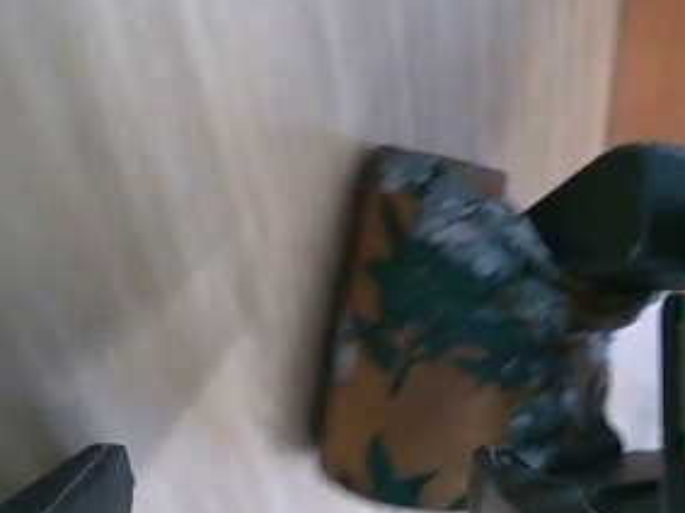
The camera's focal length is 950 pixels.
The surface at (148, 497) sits 168 mm from the camera.
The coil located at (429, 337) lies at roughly 185 mm from the camera.
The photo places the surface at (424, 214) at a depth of 188 mm.
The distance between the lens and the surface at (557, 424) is 187 mm.
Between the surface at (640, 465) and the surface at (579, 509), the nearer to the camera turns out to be the surface at (579, 509).
